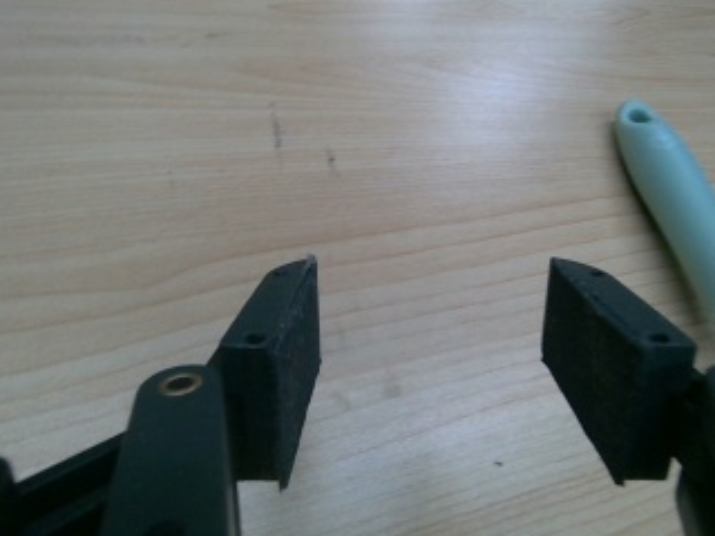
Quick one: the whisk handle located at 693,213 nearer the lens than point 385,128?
yes
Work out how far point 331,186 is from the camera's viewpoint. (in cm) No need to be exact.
approx. 20 cm
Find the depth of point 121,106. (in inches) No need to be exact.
approx. 8 in
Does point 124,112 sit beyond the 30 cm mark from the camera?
no
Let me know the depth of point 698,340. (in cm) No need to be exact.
approx. 18 cm
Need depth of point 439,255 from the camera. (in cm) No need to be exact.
approx. 18 cm
